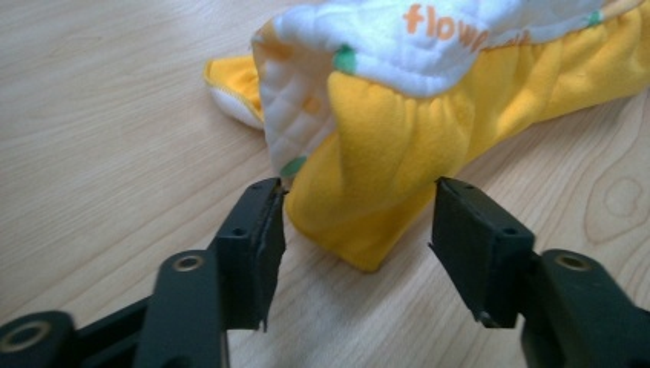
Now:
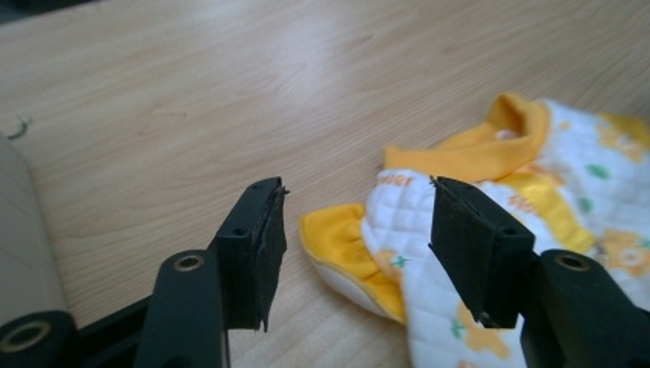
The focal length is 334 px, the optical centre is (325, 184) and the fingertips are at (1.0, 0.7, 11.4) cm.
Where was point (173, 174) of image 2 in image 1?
[82, 87]
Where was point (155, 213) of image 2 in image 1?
[58, 120]
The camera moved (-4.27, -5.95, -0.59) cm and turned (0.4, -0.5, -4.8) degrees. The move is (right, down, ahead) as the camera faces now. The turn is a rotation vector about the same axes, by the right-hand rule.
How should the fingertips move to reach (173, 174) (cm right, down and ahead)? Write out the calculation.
Match in image 1: (82, 87)
Lens distortion: small
With the camera's turn undone = (82, 87) rotated by (-0.4, 0.5, 4.8) degrees = (96, 70)
Disparity in y = 70 - 174 = -104 px
Pixels from centre = 70 - 184 = -114 px
Depth = (focal length · move down - pixels from centre · move ahead) / disparity = (334 · (-5.95) - (-114) · (-0.59)) / (-104) = (-1987.3 - 67.26) / (-104) = -2054.56 / (-104) = 19.8 cm
Right of the camera = (x - centre x) · depth / focal length = (173 - 325) · 19.8 / 334 = -9.0 cm
Down from the camera = (y - centre y) · depth / focal length = (174 - 184) · 19.8 / 334 = -0.6 cm
From the fingertips = (right, down, depth) - fingertips = (-9.0, -0.6, 19.8) - (1.0, 0.7, 11.4) = (-10.0, -1.3, 8.4) cm
Would closing now pinch that exact spot? no
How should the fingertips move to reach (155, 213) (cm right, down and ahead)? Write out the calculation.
Match in image 1: (58, 120)
Lens distortion: small
With the camera's turn undone = (58, 120) rotated by (-0.4, 0.5, 4.8) degrees = (69, 101)
Disparity in y = 101 - 213 = -112 px
Pixels from centre = 101 - 184 = -83 px
Depth = (focal length · move down - pixels from centre · move ahead) / disparity = (334 · (-5.95) - (-83) · (-0.59)) / (-112) = (-1987.3 - 48.97) / (-112) = -2036.27 / (-112) = 18.2 cm
Right of the camera = (x - centre x) · depth / focal length = (155 - 325) · 18.2 / 334 = -9.3 cm
Down from the camera = (y - centre y) · depth / focal length = (213 - 184) · 18.2 / 334 = 1.6 cm
From the fingertips = (right, down, depth) - fingertips = (-9.3, 1.6, 18.2) - (1.0, 0.7, 11.4) = (-10.3, 0.9, 6.8) cm
Would closing now pinch that exact spot? no
